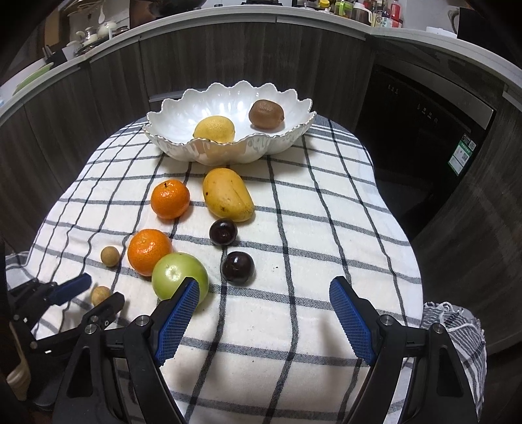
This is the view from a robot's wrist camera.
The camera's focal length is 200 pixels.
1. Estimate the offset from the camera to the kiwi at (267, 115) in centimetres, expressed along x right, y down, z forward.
(0.6, -18.4, 30.3)
